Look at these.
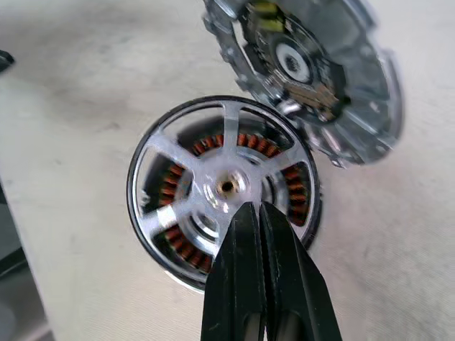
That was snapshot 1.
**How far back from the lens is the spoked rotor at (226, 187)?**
About 11.6 cm from the camera.

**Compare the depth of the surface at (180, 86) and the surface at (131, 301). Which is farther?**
My answer is the surface at (180, 86).

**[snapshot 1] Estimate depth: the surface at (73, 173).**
18.8 cm, roughly.

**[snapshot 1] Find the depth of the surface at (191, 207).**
It's 11.5 cm away.

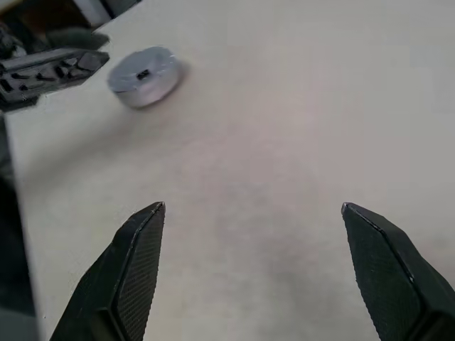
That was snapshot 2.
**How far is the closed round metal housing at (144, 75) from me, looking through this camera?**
33.5 cm, roughly.

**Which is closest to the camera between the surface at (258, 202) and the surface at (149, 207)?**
The surface at (149, 207), I think.

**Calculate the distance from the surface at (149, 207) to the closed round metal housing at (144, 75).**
My estimate is 27.8 cm.

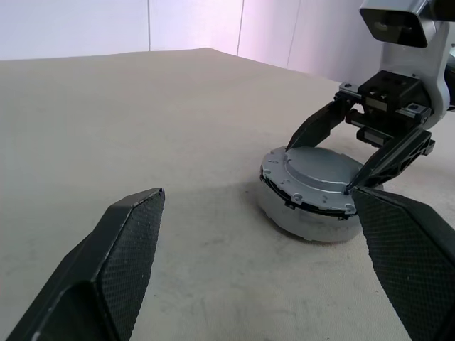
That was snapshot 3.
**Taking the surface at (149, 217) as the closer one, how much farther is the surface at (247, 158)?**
Just about 20.8 cm.

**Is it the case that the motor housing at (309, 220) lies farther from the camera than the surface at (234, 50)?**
No.

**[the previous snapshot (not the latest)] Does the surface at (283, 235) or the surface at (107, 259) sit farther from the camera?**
The surface at (283, 235) is more distant.

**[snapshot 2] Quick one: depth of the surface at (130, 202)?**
The depth is 24.6 cm.

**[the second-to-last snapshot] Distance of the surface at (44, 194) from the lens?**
The depth is 29.5 cm.

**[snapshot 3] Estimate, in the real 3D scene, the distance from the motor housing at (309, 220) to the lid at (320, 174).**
~3.6 cm

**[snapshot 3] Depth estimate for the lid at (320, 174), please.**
The lid at (320, 174) sits about 20.4 cm away.

